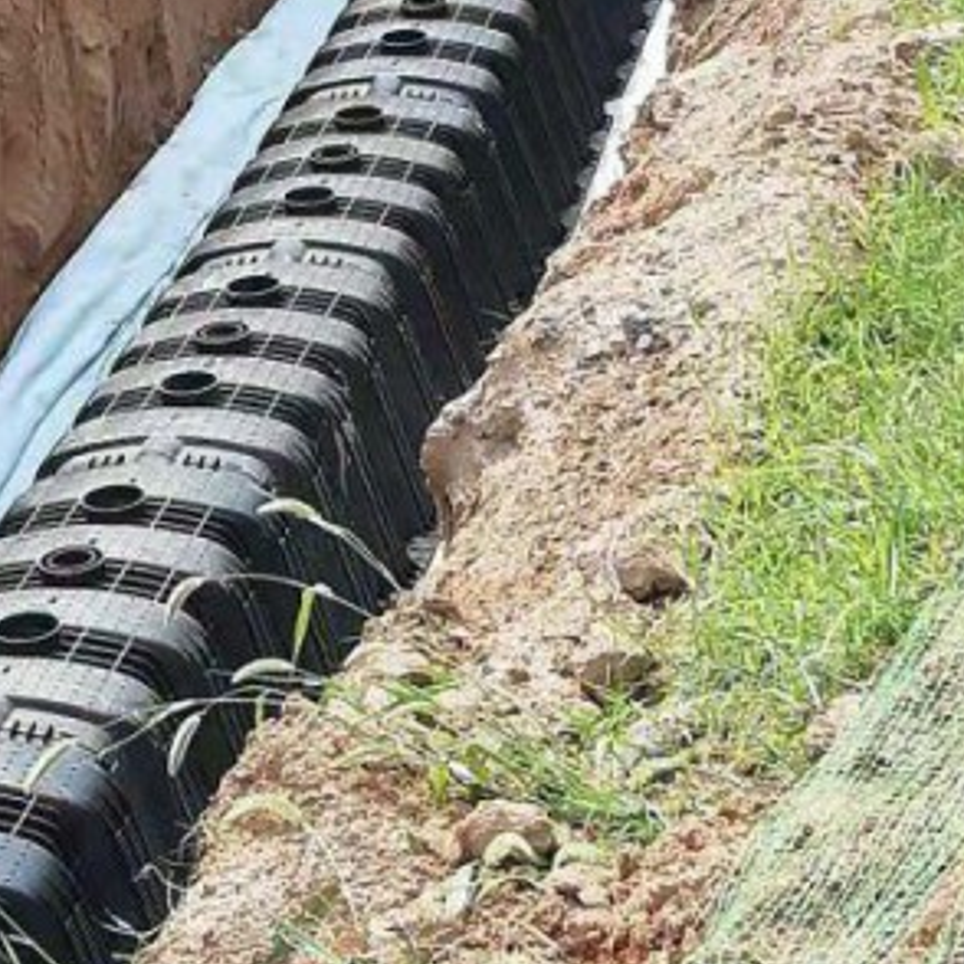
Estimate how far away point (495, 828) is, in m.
3.969
